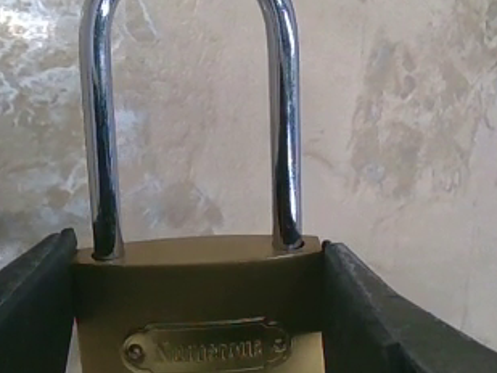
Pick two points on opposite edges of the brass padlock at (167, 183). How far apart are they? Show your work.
True span ≈ 4.7 cm
Edges: (91, 185), (300, 182)
Span in pixels = √((300 − 91)² + (185 − 182)²) = 209 px
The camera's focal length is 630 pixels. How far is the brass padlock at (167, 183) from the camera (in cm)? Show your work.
Distance from the camera = focal length × true span / span in pixels = 630 × 4.7 / 209 = 14.2 cm
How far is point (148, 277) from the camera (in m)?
0.134
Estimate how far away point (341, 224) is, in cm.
31.6
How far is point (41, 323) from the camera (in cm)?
12.0
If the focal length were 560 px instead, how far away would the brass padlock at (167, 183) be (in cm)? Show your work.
Distance from the camera = focal length × true span / span in pixels = 560 × 4.7 / 209 = 12.6 cm
